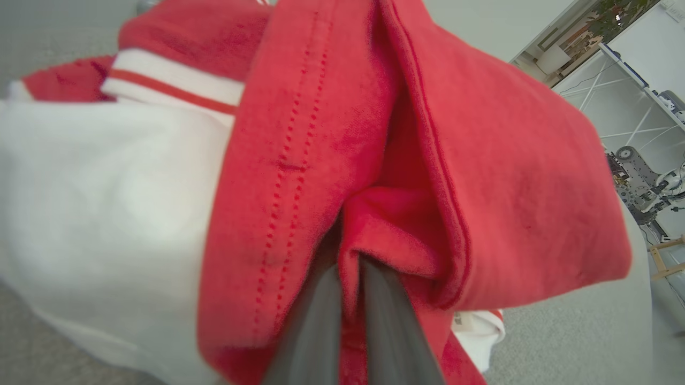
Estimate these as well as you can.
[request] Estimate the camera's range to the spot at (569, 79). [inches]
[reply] 114.3 in
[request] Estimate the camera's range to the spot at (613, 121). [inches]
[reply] 101.0 in
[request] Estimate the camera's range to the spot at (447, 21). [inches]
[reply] 24.0 in
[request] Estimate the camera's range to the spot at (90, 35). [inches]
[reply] 5.9 in
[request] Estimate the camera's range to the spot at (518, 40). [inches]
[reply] 31.1 in
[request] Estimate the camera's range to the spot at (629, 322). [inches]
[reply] 9.4 in
